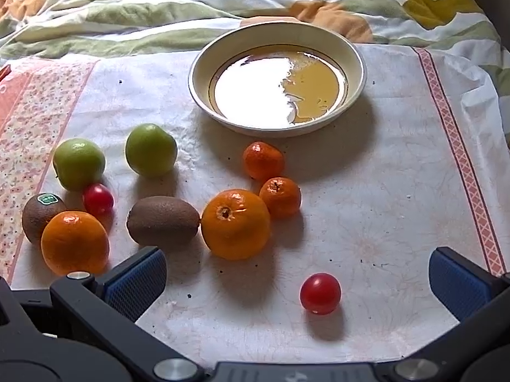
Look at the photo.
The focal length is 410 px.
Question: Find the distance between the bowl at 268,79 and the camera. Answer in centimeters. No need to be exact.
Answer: about 49cm

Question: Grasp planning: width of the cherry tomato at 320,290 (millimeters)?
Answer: about 31mm

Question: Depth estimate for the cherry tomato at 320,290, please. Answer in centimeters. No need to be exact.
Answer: about 30cm

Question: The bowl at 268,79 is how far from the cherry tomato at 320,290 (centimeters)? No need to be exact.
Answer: about 27cm

